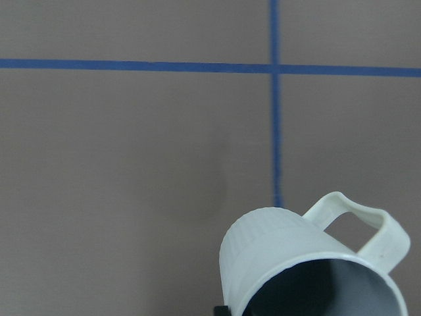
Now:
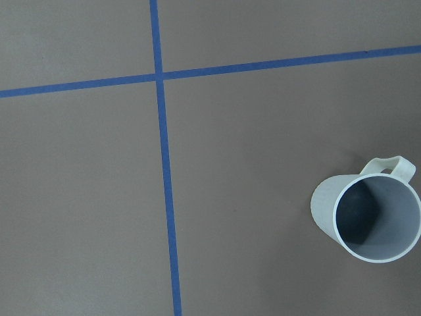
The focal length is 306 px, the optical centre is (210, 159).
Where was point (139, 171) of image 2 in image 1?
out of view
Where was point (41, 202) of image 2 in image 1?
out of view
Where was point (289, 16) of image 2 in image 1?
out of view
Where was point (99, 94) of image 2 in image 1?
out of view
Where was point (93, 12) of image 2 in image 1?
out of view
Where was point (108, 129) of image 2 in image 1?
out of view
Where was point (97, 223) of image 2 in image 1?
out of view
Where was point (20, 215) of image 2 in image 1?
out of view
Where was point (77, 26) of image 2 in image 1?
out of view
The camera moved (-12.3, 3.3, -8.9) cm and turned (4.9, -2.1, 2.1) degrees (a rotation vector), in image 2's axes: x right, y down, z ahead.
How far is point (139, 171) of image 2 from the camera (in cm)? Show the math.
Match in image 1: out of view, so can't triangulate
Depth ≈ 39.9 cm
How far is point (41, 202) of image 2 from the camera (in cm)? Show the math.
Match in image 1: out of view, so can't triangulate
Depth ≈ 40.8 cm
